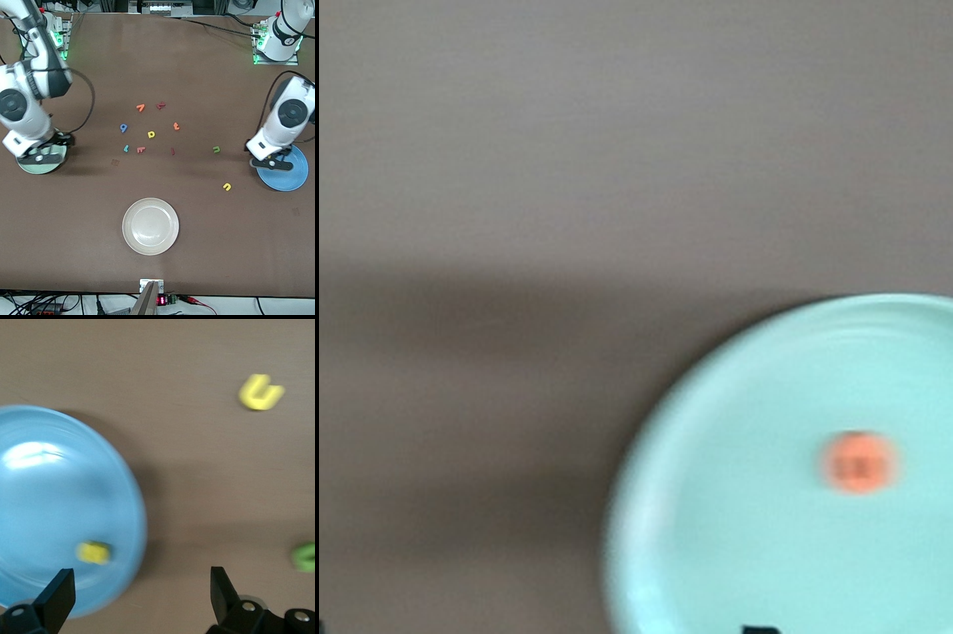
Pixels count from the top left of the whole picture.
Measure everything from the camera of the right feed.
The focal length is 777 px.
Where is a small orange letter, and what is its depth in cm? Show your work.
Position in the image: (855, 465)
Endpoints: (821, 462), (895, 462)
Apparent span = 895 − 821 = 74 px
Physical span ≈ 2.9 cm
Depth = focal length × physical span / apparent span = 777 × 2.9 / 74 = 30.4 cm
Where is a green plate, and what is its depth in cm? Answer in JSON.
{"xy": [948, 548], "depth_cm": 31.9}
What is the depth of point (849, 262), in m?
0.297
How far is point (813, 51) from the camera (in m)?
0.278
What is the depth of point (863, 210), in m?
0.292
